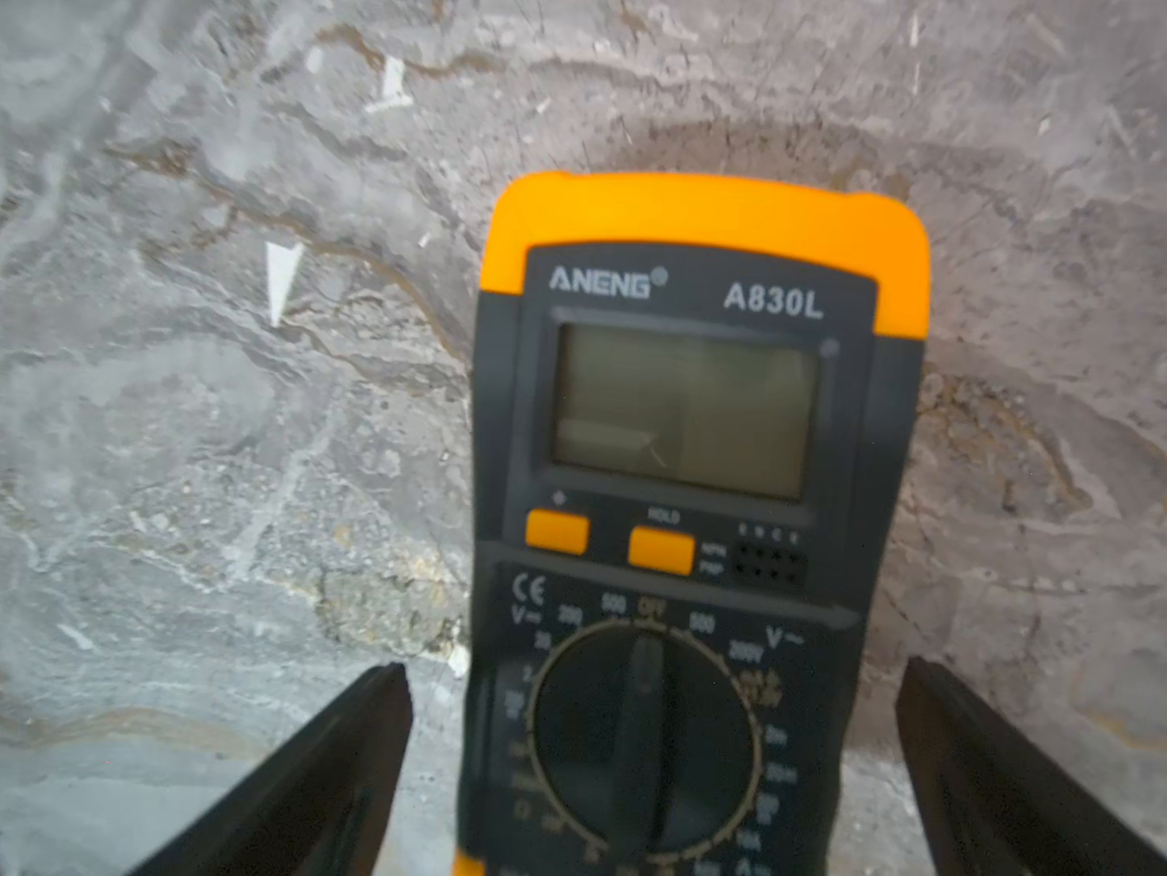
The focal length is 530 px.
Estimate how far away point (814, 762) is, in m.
0.08
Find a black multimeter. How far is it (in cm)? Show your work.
Pixel: (697, 358)
Opposite edges: (474, 521), (886, 537)
Size in the image = sqrt((886 - 474)^2 + (537 - 521)^2) = 412 px
True size ≈ 6.7 cm
Distance from the camera = focal length * true size / size in the image = 530 * 6.7 / 412 = 8.6 cm
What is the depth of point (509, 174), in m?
0.12
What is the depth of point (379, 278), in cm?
12.3
